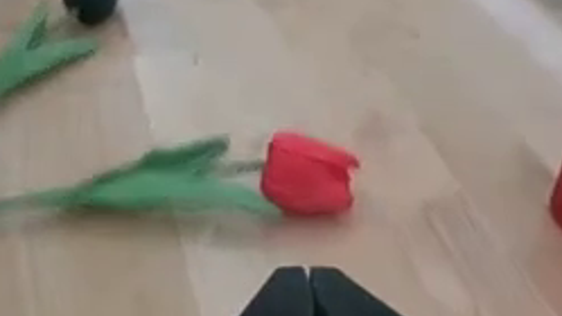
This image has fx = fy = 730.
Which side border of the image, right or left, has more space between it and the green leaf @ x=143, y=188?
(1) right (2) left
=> 1
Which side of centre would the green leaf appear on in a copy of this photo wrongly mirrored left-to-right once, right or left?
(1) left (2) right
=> 2
